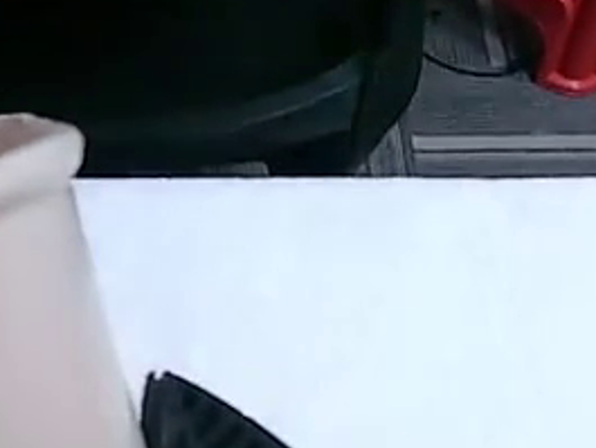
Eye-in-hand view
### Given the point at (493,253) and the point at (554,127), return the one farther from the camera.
Looking at the point at (493,253) and the point at (554,127), the one further back is the point at (554,127).

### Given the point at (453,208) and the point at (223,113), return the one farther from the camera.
Looking at the point at (453,208) and the point at (223,113), the one further back is the point at (223,113).

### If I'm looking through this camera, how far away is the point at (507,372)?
In camera coordinates, the point at (507,372) has a depth of 0.340m.

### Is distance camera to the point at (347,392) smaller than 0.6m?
yes

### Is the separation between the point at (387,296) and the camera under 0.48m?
yes

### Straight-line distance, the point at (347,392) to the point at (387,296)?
The 3D distance between the point at (347,392) and the point at (387,296) comes to 0.038m.

